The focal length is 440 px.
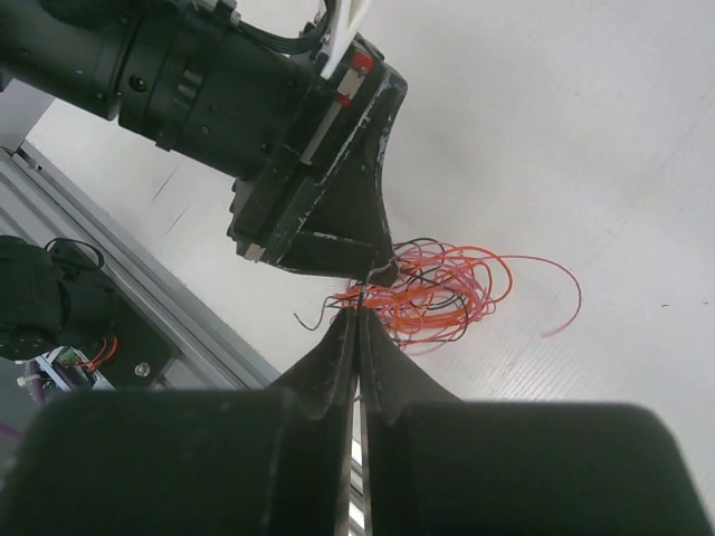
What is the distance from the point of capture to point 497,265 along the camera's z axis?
0.378 m

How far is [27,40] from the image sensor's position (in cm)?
14.3

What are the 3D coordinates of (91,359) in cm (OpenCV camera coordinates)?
(-27.3, 9.1, 42.2)

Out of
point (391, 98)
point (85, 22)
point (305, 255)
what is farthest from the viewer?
point (305, 255)

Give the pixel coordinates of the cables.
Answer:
[441, 292]

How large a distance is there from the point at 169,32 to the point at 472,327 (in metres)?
0.303

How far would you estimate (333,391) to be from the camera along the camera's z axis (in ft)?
0.257

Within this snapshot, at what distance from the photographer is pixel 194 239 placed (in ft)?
1.445

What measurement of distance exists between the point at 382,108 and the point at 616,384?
0.973ft

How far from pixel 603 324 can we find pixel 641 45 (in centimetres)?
25.6

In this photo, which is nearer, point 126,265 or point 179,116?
point 179,116

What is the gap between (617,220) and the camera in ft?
1.208

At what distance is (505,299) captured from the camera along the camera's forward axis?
0.371 meters

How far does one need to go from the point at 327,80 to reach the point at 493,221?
10.19 inches

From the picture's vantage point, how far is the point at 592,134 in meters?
0.386

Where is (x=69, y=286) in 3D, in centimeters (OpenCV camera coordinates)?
(-26.7, 1.8, 38.5)

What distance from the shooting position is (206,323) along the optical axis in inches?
16.60

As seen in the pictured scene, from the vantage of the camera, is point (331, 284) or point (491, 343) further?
point (331, 284)
